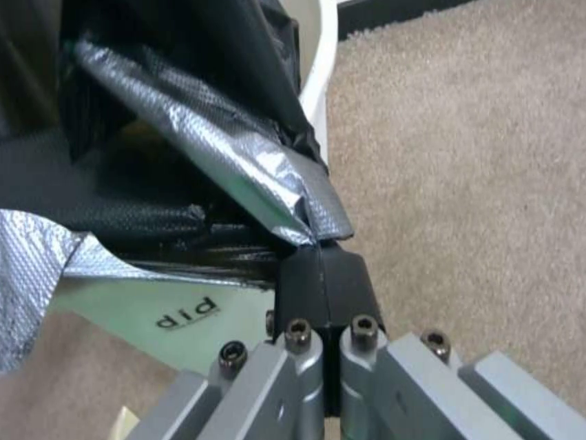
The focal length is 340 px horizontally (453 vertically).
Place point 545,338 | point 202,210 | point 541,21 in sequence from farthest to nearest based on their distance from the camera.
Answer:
point 541,21 > point 545,338 > point 202,210

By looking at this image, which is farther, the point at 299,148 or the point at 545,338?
the point at 545,338

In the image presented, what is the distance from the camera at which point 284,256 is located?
0.420ft

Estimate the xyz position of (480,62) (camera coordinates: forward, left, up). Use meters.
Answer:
(0.519, -0.293, 0.184)

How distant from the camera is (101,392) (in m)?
0.40

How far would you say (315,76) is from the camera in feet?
0.56

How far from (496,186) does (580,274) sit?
0.11m

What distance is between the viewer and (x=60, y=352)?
17.12 inches

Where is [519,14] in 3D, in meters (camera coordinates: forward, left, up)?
(0.547, -0.374, 0.254)

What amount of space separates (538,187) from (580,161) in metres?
0.06

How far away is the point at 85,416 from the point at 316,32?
0.41m

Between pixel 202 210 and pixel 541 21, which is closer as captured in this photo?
pixel 202 210

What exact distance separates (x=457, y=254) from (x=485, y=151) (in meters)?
0.13

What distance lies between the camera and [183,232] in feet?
0.44

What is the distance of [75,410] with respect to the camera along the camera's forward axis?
1.310 feet

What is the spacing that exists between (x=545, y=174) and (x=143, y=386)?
52.5 cm

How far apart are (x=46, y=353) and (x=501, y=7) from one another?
0.80 m

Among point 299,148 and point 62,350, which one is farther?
point 62,350

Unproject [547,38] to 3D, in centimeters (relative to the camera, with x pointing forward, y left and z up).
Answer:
(50.9, -39.1, 20.9)

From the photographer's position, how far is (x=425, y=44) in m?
0.56

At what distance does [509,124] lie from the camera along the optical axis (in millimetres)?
455

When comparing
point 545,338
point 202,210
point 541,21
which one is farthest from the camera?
point 541,21

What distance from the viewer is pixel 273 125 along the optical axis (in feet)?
0.43
